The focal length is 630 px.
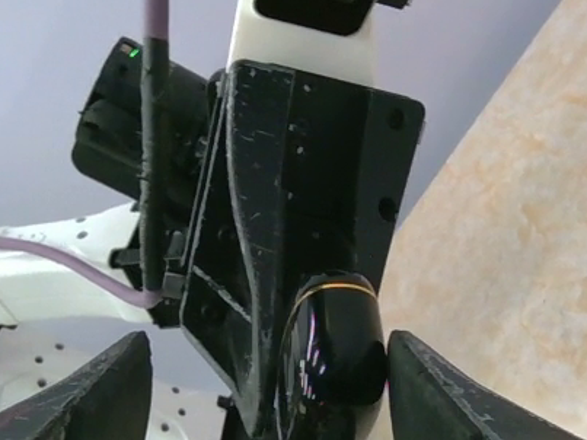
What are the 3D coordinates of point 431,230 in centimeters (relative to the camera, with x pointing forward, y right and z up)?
(69.9, 15.2, -1.3)

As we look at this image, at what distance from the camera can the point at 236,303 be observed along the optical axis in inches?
8.03

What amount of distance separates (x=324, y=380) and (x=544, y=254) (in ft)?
1.41

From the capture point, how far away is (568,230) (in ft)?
1.67

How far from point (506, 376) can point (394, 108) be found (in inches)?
13.11

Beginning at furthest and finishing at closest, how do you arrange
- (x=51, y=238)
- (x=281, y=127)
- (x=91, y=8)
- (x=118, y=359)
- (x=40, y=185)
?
(x=40, y=185), (x=91, y=8), (x=51, y=238), (x=281, y=127), (x=118, y=359)

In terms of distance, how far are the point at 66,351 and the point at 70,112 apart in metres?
0.33

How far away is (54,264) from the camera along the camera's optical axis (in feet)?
1.23

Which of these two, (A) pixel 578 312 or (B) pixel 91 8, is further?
(B) pixel 91 8

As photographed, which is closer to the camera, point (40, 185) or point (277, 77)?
point (277, 77)

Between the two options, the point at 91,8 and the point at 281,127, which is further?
the point at 91,8

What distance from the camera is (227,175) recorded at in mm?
208

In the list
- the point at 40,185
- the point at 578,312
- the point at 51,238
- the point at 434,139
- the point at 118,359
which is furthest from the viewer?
the point at 434,139

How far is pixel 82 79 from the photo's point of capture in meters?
0.71

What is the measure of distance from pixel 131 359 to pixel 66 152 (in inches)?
26.13

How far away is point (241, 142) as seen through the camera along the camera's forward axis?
20.8 cm

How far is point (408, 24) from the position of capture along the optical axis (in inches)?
29.69

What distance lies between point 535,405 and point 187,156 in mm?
314

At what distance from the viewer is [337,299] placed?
0.489ft

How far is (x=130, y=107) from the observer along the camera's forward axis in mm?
290

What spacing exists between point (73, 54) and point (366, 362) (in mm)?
655

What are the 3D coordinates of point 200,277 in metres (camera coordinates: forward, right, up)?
(0.230, -0.034, -0.021)

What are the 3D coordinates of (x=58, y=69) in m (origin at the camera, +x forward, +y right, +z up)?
(0.707, -0.262, 0.167)
